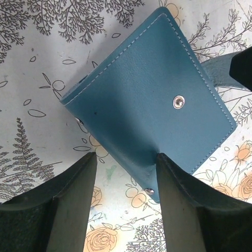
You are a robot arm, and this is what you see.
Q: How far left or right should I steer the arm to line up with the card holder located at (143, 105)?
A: With respect to the gripper tips, the lateral displacement of the card holder located at (143, 105) is 1.0 centimeters right.
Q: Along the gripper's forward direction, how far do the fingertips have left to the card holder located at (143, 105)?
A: In the pointing direction, the distance still to close between the jaws and the card holder located at (143, 105) is 1.6 centimeters.
